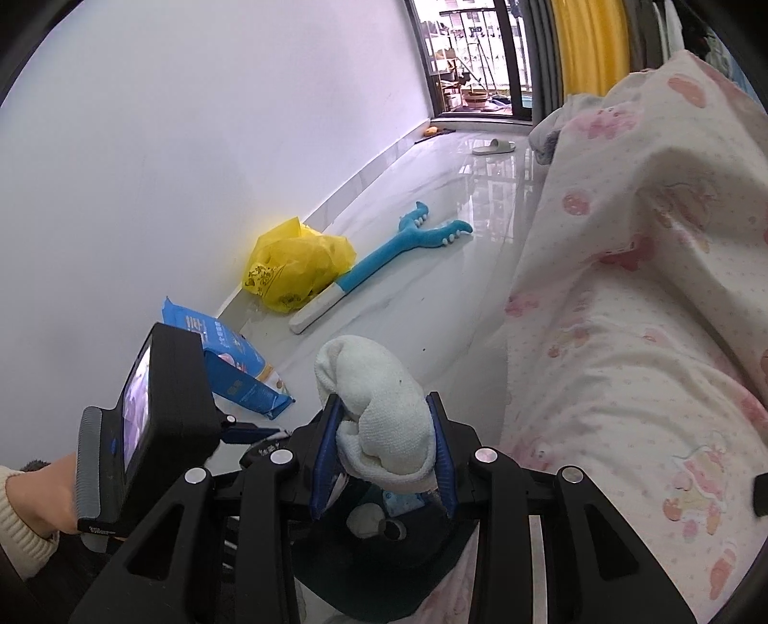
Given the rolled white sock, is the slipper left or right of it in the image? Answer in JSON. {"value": "right"}
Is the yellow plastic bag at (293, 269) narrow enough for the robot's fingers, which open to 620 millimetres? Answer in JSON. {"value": true}
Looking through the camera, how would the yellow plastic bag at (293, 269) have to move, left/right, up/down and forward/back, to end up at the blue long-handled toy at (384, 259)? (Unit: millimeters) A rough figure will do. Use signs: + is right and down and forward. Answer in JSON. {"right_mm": 256, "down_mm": -45, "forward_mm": 107}
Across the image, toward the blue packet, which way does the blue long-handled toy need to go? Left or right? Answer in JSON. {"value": "left"}
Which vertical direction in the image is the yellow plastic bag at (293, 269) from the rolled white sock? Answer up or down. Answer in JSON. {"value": "up"}
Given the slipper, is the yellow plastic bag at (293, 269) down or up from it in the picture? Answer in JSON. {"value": "down"}
